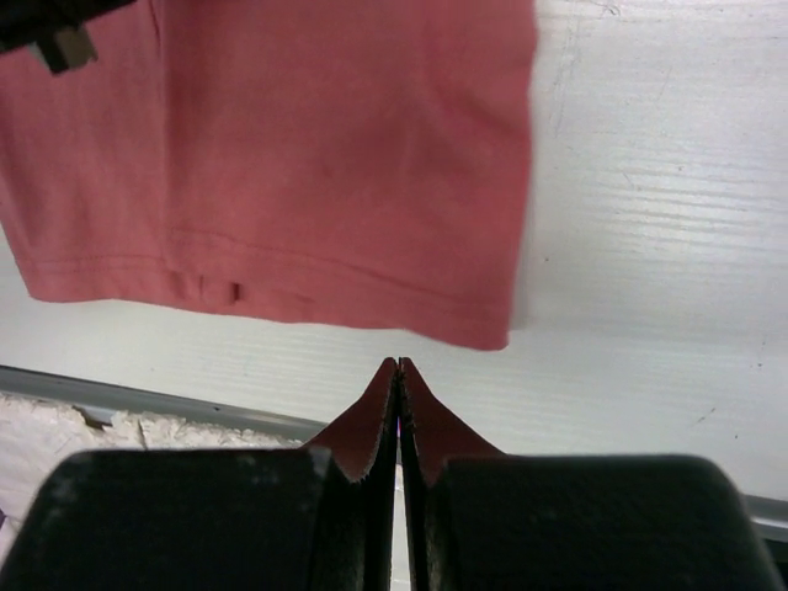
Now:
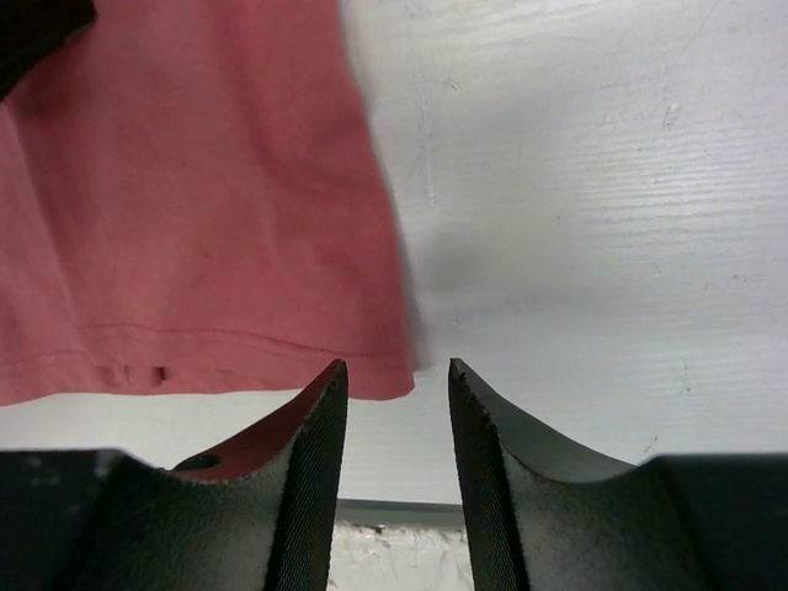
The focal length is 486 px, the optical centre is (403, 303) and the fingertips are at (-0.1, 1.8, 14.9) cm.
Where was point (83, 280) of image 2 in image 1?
[186, 177]
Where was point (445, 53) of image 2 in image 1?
out of view
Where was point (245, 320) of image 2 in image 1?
[344, 248]
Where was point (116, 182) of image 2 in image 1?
[246, 76]
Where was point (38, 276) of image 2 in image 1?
[125, 170]
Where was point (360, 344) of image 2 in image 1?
[463, 290]
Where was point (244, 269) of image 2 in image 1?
[360, 194]
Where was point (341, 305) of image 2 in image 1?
[454, 249]
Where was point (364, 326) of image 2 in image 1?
[471, 274]
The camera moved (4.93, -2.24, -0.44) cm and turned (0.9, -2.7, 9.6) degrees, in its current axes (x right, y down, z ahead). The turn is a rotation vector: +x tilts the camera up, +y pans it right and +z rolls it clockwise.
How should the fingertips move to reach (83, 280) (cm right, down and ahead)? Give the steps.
Match in image 1: (186, 177)
Lens distortion: small
Corrected for the turn = (186, 177) rotated by (-0.9, 2.7, -9.6) degrees = (197, 223)
Disparity in x = 197 - 83 = 114 px
Pixels from centre = 197 - 403 = -206 px
Depth = (focal length · move right - pixels from centre · move ahead) / disparity = (486 · 4.93 - (-206) · (-0.44)) / 114 = (2395.98 - 90.64) / 114 = 2305.34 / 114 = 20.2 cm
Right of the camera ≈ -13.5 cm
Down from the camera ≈ -1.0 cm
From the fingertips = (right, down, depth) - fingertips = (-13.5, -1.0, 20.2) - (-0.1, 1.8, 14.9) = (-13.4, -2.8, 5.3) cm
Between the fingers? no
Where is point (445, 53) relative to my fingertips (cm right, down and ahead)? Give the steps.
Match in image 1: out of view, so can't triangulate
Depth by eye ≈ 14.5 cm
Right of the camera = (x - centre x) · depth / focal length = (445 - 403) · 14.5 / 486 = 1.3 cm
Down from the camera = (y - centre y) · depth / focal length = (53 - 303) · 14.5 / 486 = -7.5 cm
From the fingertips = (right, down, depth) - fingertips = (1.3, -7.5, 14.5) - (-0.1, 1.8, 14.9) = (1.4, -9.3, -0.4) cm
Between the fingers? no
